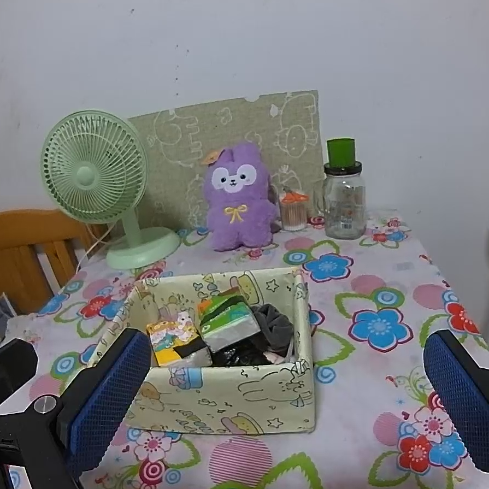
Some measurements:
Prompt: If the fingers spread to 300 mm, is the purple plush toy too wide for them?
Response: no

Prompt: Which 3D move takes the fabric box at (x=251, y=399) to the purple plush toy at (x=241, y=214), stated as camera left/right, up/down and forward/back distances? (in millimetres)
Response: left by 56 mm, up by 172 mm, forward by 384 mm

